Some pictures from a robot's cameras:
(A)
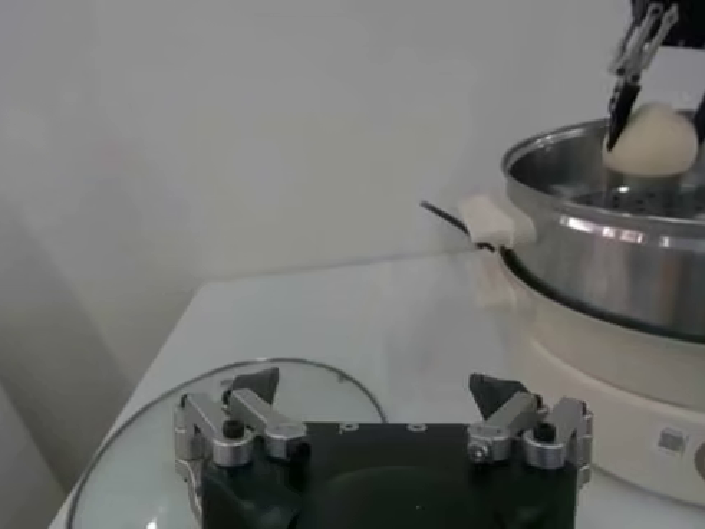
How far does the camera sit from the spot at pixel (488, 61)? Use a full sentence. The spot at pixel (488, 61) lies at roughly 619 mm from the camera.
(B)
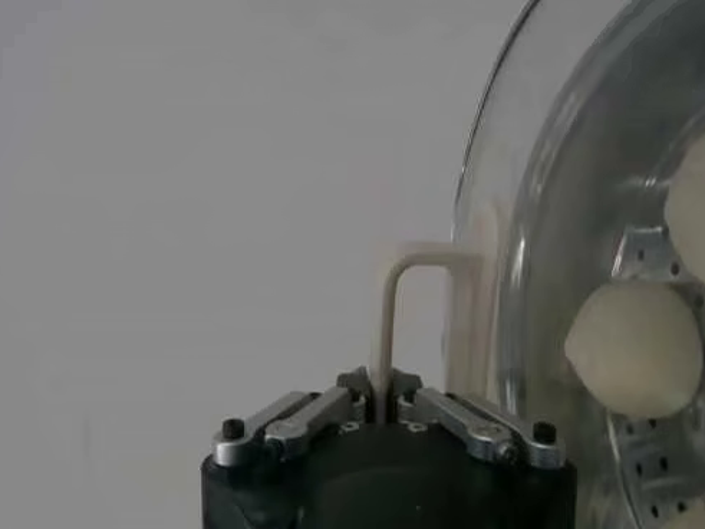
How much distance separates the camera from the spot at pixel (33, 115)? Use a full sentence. The z-distance from the camera to the spot at pixel (33, 115) is 447 mm.
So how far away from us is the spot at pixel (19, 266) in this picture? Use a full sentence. The camera is separated from the spot at pixel (19, 266) by 488 mm.
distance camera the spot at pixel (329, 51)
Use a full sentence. Relative to the camera, the spot at pixel (329, 51) sits at a depth of 430 mm.
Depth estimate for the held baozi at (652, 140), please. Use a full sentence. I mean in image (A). The held baozi at (652, 140) has a depth from the camera of 386 mm.
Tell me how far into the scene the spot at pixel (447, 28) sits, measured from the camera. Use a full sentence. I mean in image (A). The spot at pixel (447, 28) has a depth from the camera of 603 mm.
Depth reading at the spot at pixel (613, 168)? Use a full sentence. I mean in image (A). The range from the camera to the spot at pixel (613, 168) is 425 mm.
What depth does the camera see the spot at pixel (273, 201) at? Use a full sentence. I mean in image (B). Looking through the camera, the spot at pixel (273, 201) is about 463 mm away.
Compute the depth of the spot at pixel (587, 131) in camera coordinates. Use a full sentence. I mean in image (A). The spot at pixel (587, 131) lies at roughly 450 mm from the camera.
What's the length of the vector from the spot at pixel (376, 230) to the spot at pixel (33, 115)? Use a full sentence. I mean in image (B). A straight line from the spot at pixel (376, 230) to the spot at pixel (33, 115) would be 349 mm long.
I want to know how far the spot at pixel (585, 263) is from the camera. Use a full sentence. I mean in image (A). The camera sees the spot at pixel (585, 263) at a depth of 283 mm.
